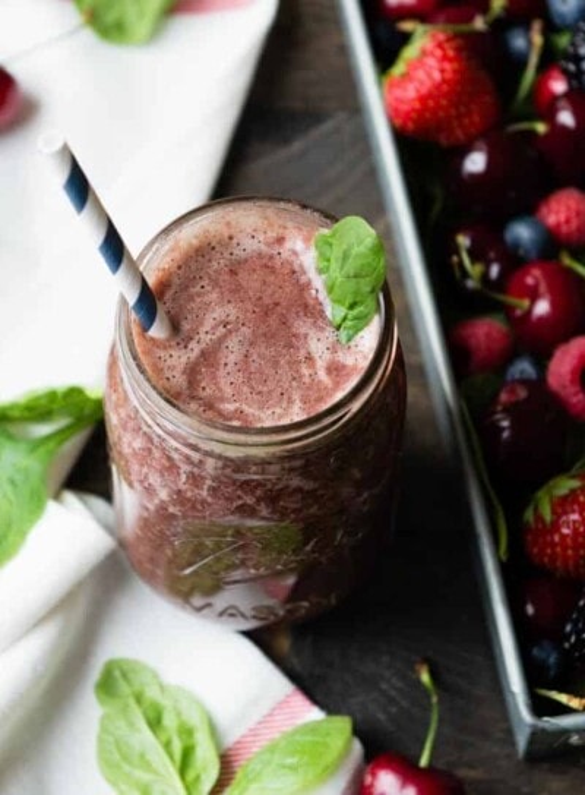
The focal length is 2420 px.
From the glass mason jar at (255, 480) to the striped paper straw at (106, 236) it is 0.08 metres.
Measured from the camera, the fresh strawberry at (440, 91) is 0.77 metres away.
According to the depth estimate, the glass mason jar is 0.65 metres from the camera.
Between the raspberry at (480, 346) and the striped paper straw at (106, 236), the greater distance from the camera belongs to the raspberry.
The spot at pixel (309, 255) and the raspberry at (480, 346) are 0.11 metres apart.
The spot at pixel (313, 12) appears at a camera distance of 0.82 metres.
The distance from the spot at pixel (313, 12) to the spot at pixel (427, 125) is 0.07 metres.
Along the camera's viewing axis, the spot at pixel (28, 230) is 0.78 metres out.
